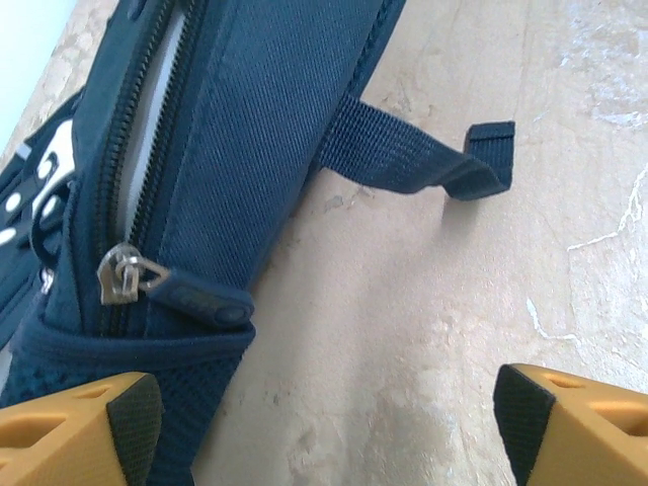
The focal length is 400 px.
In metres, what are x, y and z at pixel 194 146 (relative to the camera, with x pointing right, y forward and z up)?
(-0.038, 0.118, 0.028)

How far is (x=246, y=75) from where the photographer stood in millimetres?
118

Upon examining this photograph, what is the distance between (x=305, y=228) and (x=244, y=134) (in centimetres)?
14.5

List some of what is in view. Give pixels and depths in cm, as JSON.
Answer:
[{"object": "metal slider", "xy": [125, 274], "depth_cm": 11.3}]

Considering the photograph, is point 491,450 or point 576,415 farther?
point 491,450

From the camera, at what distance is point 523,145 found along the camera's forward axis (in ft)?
0.744

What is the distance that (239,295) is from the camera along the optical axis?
0.134 m

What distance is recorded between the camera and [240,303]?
0.133 metres

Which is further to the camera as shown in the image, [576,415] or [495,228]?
[495,228]

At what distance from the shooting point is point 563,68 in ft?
0.768

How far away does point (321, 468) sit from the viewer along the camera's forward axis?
20.7 cm

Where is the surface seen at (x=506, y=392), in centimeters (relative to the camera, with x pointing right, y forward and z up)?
(4.2, 8.9, -3.4)

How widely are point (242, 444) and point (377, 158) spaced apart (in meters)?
0.185

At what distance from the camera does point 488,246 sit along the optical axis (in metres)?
0.214

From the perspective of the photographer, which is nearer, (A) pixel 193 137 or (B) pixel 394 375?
(A) pixel 193 137

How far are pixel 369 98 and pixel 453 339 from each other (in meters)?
0.176

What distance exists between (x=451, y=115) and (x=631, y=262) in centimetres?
12.9

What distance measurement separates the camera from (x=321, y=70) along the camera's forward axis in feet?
0.408
